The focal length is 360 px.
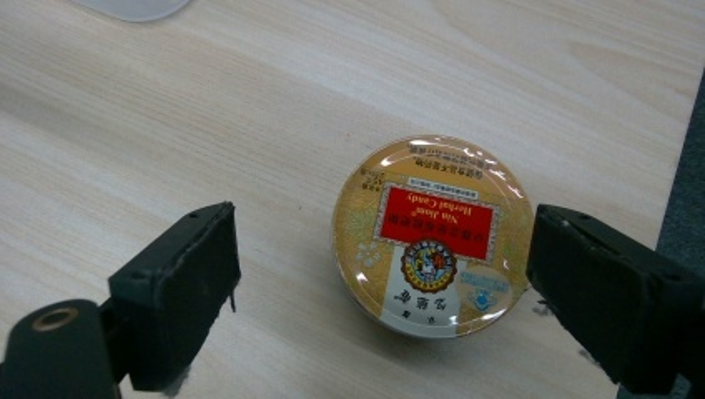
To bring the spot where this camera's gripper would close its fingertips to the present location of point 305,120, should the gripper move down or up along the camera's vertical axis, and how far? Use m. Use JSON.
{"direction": "up", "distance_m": 0.043}

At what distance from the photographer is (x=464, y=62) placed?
6.30 inches

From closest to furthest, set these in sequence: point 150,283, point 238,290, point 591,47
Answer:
point 150,283 < point 238,290 < point 591,47

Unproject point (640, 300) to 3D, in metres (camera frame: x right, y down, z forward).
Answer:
(0.050, 0.017, 0.061)

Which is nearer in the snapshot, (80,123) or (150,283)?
(150,283)

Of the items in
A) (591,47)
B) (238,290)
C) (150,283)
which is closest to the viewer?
(150,283)

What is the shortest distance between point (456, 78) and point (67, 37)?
179 mm

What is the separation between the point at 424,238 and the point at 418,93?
0.07m

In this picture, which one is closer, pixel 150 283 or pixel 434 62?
pixel 150 283

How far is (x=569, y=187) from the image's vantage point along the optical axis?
0.484ft

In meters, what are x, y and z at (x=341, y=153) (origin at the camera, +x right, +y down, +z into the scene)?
(-0.004, -0.020, 0.151)

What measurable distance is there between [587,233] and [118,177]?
0.547 ft

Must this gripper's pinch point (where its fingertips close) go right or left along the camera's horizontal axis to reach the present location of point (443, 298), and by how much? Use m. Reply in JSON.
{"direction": "right", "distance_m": 0.020}

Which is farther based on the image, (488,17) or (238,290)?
(488,17)

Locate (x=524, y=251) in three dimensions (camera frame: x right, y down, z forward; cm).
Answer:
(5.6, 1.7, 11.6)

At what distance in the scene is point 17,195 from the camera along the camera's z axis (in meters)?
0.15

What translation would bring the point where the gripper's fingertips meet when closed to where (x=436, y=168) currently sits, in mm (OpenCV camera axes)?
(20, -19, 10)

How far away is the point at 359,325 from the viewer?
13.7 centimetres

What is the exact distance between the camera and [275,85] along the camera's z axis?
159 millimetres

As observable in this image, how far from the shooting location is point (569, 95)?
156 millimetres

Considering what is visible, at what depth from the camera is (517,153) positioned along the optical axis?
151mm

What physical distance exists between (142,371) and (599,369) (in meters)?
0.15

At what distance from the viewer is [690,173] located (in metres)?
0.77

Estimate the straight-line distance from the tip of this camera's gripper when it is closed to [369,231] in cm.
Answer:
0.6

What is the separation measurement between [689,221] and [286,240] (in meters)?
0.93

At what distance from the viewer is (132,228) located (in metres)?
0.15
